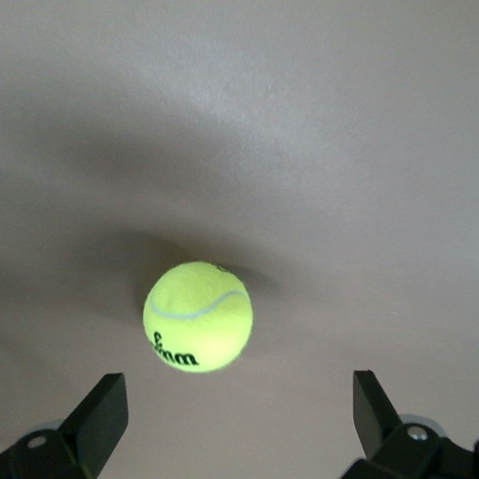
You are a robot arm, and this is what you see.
Prompt: Quick check: width of the tennis ball at [198, 308]?
Response: ~6.6 cm

Prompt: From the camera, how far is the tennis ball at [198, 308]?
Response: ~22.0 cm

Prompt: Please report the distance between the lens and the black logo at [180, 358].
Response: ~22.4 cm

